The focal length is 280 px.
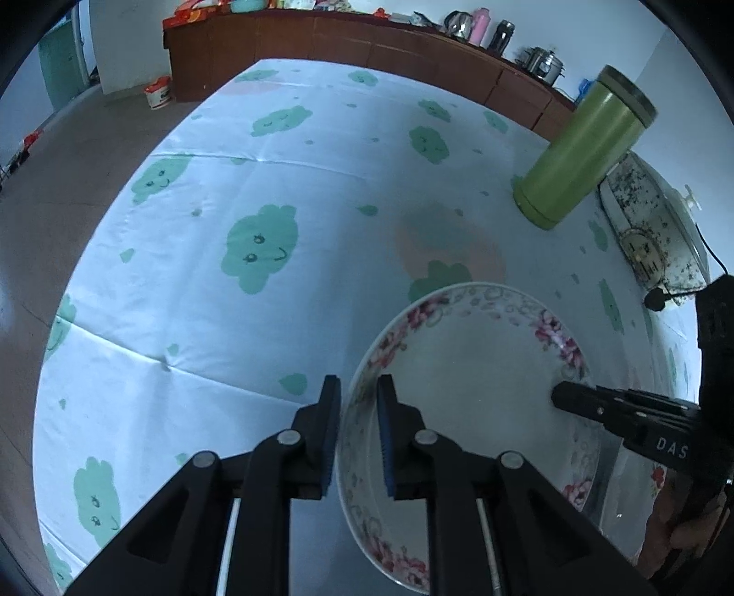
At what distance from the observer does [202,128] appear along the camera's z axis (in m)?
0.200

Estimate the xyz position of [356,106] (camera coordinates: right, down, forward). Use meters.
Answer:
(-0.003, -0.231, 0.251)

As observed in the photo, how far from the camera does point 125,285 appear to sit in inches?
5.23

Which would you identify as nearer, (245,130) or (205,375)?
(205,375)

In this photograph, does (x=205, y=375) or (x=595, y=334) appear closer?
(x=205, y=375)

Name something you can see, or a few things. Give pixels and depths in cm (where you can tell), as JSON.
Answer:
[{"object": "floral-rimmed bowl", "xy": [473, 394], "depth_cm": 14.5}, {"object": "cloud-print tablecloth", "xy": [275, 183], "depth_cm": 18.3}, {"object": "green tumbler", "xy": [583, 146]}, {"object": "speckled cooker", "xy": [651, 229]}]

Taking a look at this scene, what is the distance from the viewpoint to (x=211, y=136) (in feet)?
0.643

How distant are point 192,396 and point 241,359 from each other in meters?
0.033

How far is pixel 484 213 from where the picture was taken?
21.4 centimetres

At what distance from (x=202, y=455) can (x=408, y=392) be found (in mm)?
100

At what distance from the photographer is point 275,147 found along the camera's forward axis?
200 millimetres

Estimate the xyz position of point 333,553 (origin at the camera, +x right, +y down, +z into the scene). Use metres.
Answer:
(-0.013, 0.121, 0.103)

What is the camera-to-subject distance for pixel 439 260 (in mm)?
182

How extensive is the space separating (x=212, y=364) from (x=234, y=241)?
7.7cm

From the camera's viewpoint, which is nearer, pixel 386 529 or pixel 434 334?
pixel 386 529

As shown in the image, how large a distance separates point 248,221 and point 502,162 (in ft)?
0.940

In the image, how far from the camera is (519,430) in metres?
0.142

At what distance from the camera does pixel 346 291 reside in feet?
0.523
